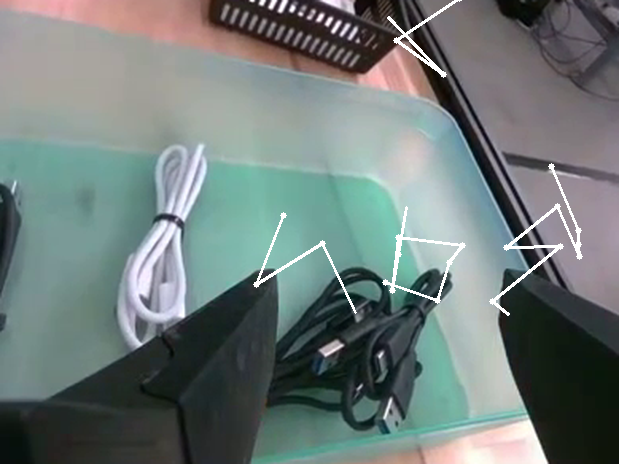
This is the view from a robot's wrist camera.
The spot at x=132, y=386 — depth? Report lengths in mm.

65 millimetres

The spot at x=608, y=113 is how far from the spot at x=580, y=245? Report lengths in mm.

1251 millimetres

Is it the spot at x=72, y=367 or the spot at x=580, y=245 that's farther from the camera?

the spot at x=580, y=245

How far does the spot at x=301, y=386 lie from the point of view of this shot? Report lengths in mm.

222 millimetres

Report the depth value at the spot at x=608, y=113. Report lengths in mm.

2774 millimetres

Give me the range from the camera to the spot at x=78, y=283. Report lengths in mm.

233 millimetres

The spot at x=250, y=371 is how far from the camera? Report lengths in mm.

88 millimetres

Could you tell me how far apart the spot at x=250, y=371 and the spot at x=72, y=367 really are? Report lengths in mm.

153 millimetres

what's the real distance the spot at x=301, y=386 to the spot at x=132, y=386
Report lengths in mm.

164 millimetres

